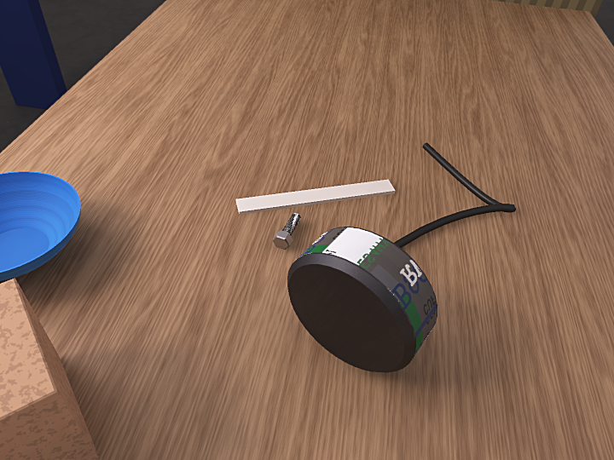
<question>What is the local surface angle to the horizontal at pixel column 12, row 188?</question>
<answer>Roughly 54 degrees</answer>
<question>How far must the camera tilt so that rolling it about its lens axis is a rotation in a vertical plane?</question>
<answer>Roughly 44 degrees</answer>
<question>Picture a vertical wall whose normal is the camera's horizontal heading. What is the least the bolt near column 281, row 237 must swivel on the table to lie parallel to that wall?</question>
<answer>Roughly 69 degrees</answer>
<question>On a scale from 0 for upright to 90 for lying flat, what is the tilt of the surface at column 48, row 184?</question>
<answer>Roughly 28 degrees</answer>
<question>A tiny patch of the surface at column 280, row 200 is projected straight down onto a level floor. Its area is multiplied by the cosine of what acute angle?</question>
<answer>Roughly 0 degrees</answer>
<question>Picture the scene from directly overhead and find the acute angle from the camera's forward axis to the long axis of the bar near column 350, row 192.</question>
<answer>Roughly 72 degrees</answer>
